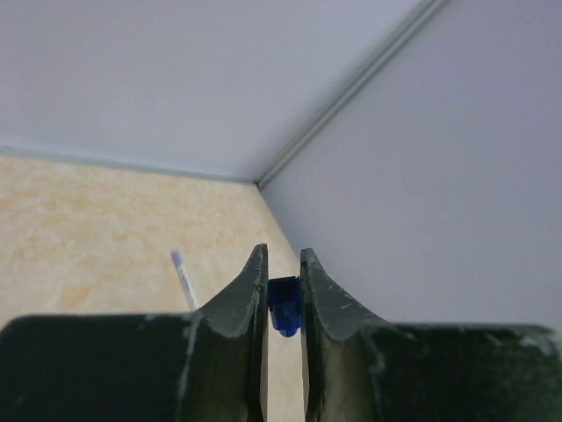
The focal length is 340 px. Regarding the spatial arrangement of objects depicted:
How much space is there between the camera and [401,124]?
803 millimetres

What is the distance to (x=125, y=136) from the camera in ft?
2.18

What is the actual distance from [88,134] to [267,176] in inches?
19.95

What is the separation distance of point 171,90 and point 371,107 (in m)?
0.48

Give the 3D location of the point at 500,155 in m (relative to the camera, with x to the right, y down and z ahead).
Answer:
(0.434, -0.114, 0.687)

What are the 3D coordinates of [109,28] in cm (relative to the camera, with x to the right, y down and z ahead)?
(-25.5, -26.5, 49.1)

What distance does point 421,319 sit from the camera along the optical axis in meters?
0.77

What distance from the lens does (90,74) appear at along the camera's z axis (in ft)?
1.75

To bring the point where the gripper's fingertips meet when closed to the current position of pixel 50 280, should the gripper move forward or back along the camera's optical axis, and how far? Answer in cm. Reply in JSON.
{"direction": "forward", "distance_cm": 30.5}

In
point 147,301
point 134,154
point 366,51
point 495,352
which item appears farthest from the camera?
point 366,51

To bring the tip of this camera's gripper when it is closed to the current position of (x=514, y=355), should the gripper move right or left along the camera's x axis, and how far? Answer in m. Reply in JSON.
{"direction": "right", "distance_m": 0.021}

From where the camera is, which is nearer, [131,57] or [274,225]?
[131,57]

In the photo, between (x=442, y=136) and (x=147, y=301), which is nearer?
(x=147, y=301)

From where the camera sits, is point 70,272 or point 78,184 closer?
point 70,272

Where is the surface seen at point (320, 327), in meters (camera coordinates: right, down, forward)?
(0.007, 0.023, 0.068)

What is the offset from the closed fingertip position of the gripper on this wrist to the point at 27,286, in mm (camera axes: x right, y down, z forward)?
(-329, 76, 282)

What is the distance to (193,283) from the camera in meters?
0.62

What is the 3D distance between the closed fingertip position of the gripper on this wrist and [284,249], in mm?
740

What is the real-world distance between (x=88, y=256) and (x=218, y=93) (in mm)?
391

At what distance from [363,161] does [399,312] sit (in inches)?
14.64

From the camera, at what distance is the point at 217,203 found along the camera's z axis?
813 mm

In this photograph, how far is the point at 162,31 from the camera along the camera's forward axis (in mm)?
533

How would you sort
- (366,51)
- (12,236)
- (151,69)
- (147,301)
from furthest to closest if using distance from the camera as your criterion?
(366,51) > (151,69) > (147,301) > (12,236)

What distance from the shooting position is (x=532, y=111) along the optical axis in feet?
2.16

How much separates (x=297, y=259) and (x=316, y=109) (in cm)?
40.0

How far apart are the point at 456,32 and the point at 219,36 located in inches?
20.31

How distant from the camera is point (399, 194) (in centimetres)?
80.4
